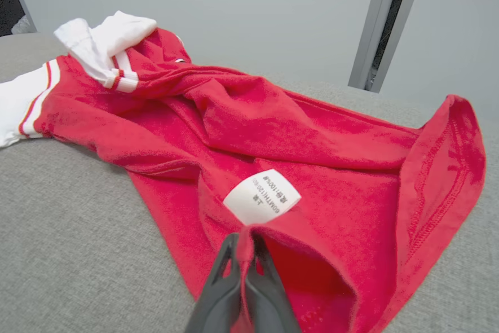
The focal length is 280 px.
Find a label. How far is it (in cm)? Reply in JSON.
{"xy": [260, 200], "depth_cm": 12.7}
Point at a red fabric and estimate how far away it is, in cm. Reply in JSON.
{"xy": [207, 126], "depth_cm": 19.3}
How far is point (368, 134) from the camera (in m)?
0.211
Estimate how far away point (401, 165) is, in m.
0.185
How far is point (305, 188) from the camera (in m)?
0.173
